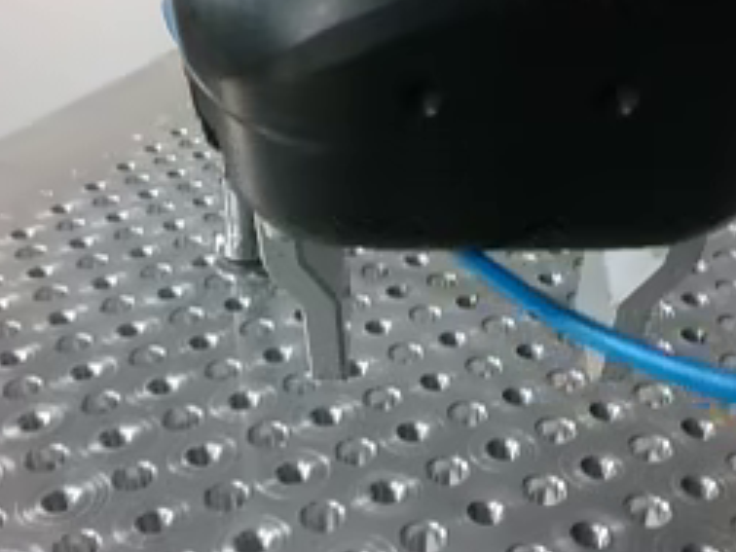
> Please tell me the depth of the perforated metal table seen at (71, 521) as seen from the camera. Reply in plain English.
Looking through the camera, the perforated metal table seen at (71, 521) is about 17cm away.
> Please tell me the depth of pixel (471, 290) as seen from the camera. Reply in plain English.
Looking through the camera, pixel (471, 290) is about 25cm away.
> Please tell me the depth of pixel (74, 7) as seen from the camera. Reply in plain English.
Looking through the camera, pixel (74, 7) is about 132cm away.
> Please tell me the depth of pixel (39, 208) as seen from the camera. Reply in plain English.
Looking through the camera, pixel (39, 208) is about 30cm away.
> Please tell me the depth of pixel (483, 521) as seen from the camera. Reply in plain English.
Looking through the camera, pixel (483, 521) is about 17cm away.
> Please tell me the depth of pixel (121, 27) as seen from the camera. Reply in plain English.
Looking through the camera, pixel (121, 27) is about 131cm away.
